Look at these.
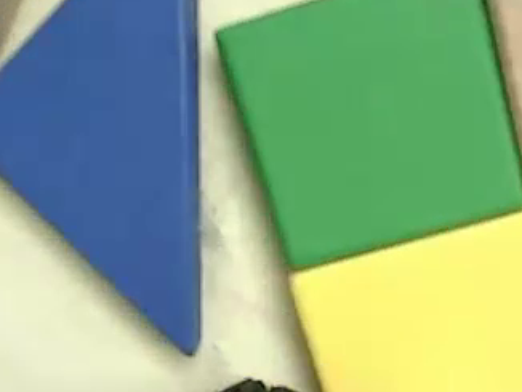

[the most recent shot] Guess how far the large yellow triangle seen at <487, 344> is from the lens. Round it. Approx. 4 inches
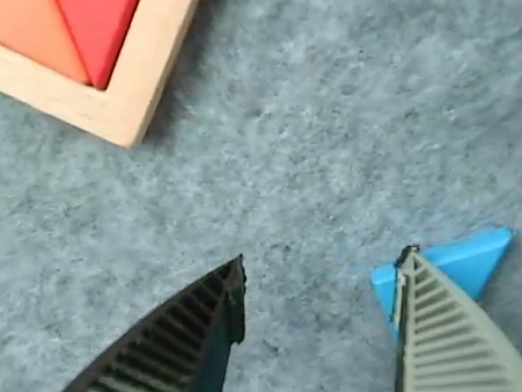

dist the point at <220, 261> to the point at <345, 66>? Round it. Approx. 2 inches
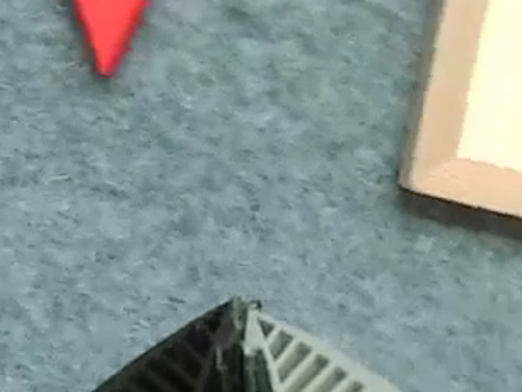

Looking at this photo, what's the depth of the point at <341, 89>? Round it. Approx. 7 inches
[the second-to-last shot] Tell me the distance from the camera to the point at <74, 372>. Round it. Approx. 6 inches
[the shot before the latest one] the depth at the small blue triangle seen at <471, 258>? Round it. Approx. 5 inches
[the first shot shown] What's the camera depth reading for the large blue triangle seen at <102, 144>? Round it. Approx. 4 inches
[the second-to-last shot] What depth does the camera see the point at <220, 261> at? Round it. Approx. 5 inches
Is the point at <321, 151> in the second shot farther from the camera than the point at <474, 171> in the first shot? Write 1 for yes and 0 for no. 1
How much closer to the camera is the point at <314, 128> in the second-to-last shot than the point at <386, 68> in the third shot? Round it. 2 inches
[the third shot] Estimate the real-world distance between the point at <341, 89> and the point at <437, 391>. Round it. Approx. 3 inches
